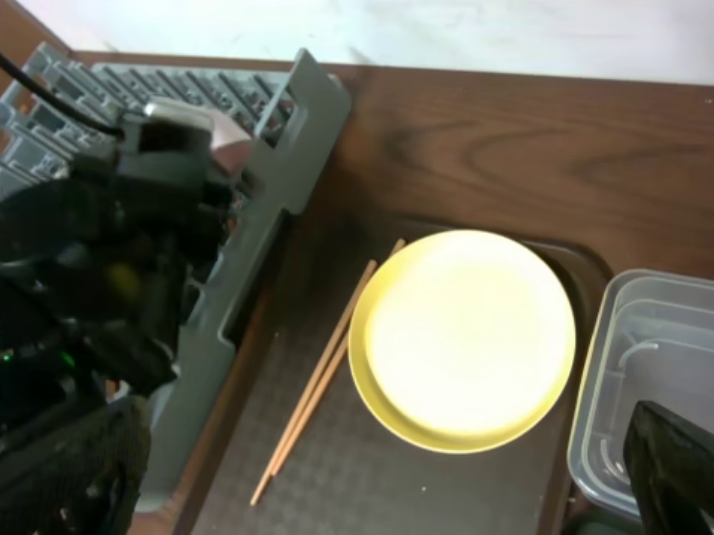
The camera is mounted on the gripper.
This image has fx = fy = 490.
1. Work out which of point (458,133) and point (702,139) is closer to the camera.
Point (702,139)
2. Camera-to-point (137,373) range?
28.4 centimetres
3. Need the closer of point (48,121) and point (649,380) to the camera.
Point (649,380)
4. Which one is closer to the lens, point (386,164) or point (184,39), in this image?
Point (386,164)
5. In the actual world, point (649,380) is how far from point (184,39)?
71.9 centimetres
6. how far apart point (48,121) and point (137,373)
63.2 centimetres
